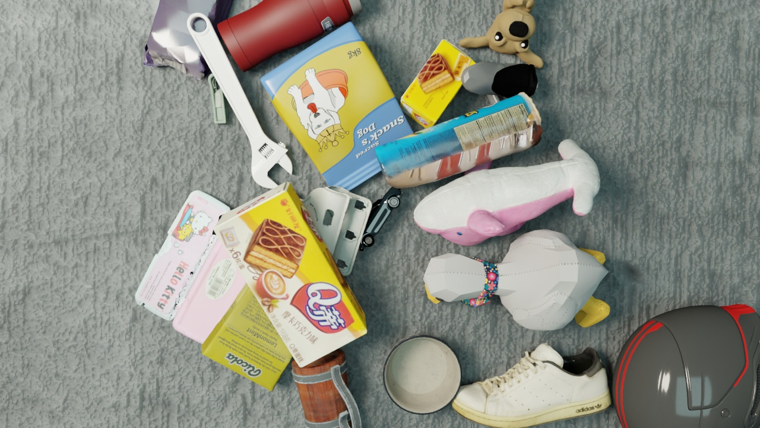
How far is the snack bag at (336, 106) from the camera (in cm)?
80.1
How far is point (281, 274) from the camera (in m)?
0.713
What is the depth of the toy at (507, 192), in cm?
79.5
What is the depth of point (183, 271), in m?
0.797
